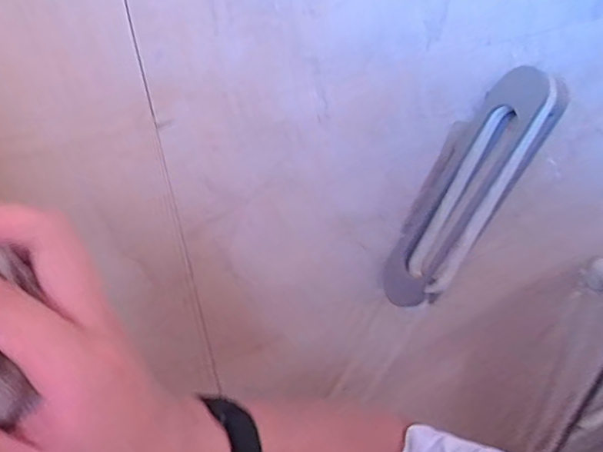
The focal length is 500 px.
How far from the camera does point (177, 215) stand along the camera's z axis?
1.424 ft

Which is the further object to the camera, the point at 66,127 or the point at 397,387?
the point at 397,387

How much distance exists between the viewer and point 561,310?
0.858m

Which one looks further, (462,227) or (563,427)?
(563,427)

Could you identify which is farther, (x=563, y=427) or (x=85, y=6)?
(x=563, y=427)

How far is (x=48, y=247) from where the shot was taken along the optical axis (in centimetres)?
20.4

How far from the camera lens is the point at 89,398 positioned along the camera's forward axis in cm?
19.2

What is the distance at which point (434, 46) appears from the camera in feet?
1.496

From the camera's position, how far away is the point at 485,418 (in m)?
1.158

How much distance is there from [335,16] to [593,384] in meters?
1.032

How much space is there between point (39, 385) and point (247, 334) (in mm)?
376

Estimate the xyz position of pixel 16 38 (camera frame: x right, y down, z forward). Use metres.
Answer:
(-0.175, -0.116, 0.310)

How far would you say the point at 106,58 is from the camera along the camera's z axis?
0.337 meters

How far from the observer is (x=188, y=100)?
14.95 inches

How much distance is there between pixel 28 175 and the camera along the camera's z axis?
359 millimetres

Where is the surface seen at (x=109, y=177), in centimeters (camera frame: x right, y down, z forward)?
(-14.8, -3.7, 39.0)

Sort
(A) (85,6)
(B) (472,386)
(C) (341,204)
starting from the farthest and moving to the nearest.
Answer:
(B) (472,386), (C) (341,204), (A) (85,6)

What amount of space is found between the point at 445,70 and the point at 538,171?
13.02 inches

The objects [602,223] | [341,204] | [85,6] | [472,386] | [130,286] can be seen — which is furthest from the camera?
[472,386]

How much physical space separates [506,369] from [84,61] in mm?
979

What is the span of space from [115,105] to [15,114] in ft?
0.207

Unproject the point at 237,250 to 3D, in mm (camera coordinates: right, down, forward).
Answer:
(-62, 24, 485)

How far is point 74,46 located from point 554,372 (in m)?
1.051
